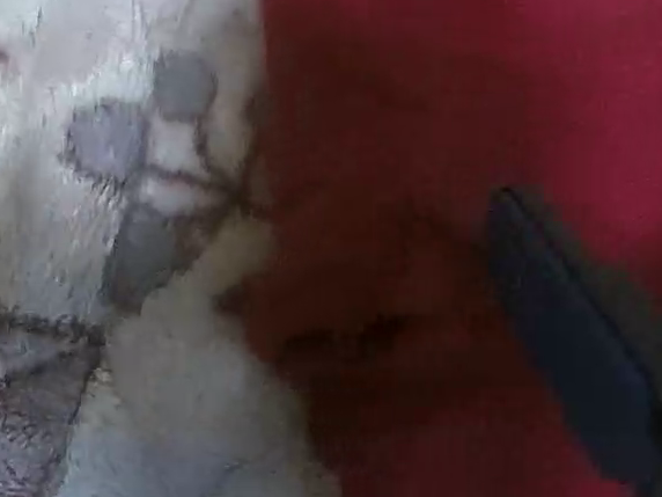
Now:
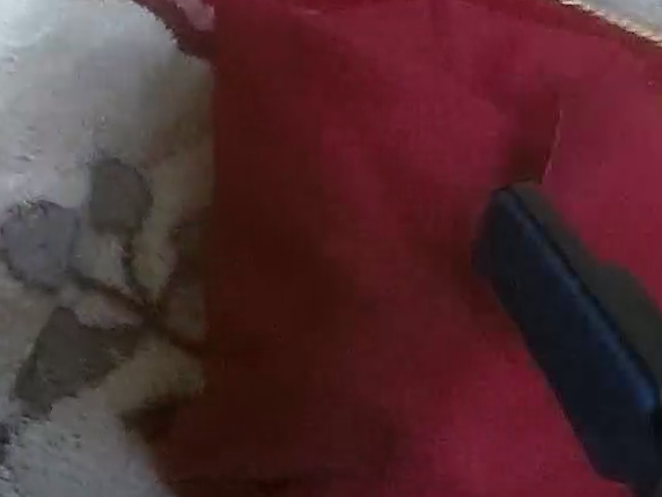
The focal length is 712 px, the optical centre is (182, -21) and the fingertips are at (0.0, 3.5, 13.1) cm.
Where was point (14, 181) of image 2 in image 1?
[76, 89]
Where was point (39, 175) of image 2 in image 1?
[100, 79]
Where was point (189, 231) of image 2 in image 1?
[258, 104]
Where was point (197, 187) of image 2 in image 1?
[258, 62]
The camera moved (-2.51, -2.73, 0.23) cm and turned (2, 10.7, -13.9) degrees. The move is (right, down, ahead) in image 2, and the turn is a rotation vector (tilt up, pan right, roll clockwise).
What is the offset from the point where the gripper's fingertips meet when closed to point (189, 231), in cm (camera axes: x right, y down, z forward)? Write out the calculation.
In image 1: (258, 104)
Lens distortion: too large to triangulate
Depth by eye ~ 18.2 cm
Right of the camera ~ 0.2 cm
Down from the camera ~ 6.7 cm
Offset = (right, down, depth) - fingertips = (0.2, 6.7, 18.2) - (0.0, 3.5, 13.1) = (0.2, 3.2, 5.1) cm
If I closed now, would that point be between the fingertips? no
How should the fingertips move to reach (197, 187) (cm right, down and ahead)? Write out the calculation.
In image 1: (258, 62)
Lens distortion: small
Without the rotation = (258, 62) rotated by (-2, -10.7, 13.9) degrees = (101, 87)
Parallax in y = 87 - 187 = -100 px
Pixels from centre = 87 - (-21) = 108 px
Depth = (focal length * move down - pixels from centre * move ahead) / parallax = (712 * (-2.73) - 108 * 0.23) / (-100) = (-1943.76 - 24.84) / (-100) = -1968.6 / (-100) = 19.7 cm
Right of the camera ~ 0.4 cm
Down from the camera ~ 5.9 cm
Offset = (right, down, depth) - fingertips = (0.4, 5.9, 19.7) - (0.0, 3.5, 13.1) = (0.4, 2.4, 6.6) cm
If I closed now, would that point be between the fingertips? no
